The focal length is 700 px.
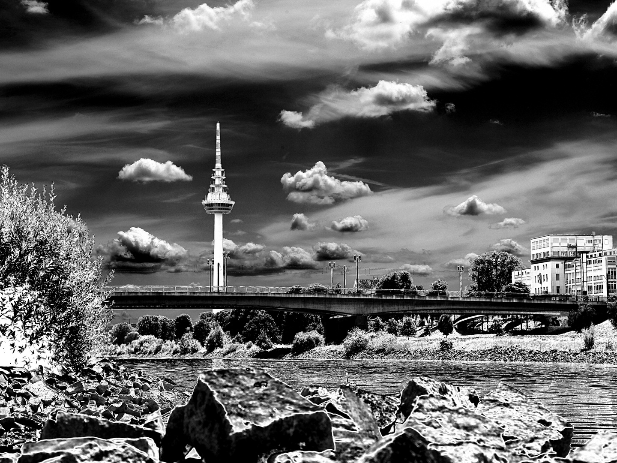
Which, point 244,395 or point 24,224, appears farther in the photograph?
point 24,224

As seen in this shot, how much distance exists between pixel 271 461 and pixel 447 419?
10.4 ft

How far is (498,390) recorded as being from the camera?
50.8 feet

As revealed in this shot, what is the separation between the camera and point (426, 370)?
2759 inches

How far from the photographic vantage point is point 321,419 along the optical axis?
1060cm

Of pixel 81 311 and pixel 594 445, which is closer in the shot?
pixel 594 445

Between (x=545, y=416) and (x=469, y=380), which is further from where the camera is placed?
(x=469, y=380)

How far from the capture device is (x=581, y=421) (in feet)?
86.3

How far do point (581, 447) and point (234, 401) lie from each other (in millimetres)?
5542

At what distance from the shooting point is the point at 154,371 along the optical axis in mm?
71058

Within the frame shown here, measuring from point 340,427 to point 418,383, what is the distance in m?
2.24

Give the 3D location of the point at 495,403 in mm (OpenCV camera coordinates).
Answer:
(3930, 3606, 14668)

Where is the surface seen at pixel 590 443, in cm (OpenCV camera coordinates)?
(446, 336, 1104)

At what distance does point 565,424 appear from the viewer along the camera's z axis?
45.9 ft

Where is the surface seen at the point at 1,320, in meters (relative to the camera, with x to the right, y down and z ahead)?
(-13.42, 3.89, 30.93)

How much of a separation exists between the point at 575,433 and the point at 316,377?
4067cm

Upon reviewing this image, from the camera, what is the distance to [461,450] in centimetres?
940

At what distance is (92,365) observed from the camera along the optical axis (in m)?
34.9

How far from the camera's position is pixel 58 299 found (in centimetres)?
3560

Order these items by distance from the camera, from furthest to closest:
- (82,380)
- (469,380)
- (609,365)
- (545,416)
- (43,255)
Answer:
(609,365)
(469,380)
(43,255)
(82,380)
(545,416)

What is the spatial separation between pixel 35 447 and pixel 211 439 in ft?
7.97

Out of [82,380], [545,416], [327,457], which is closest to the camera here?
[327,457]

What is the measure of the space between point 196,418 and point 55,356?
83.2ft
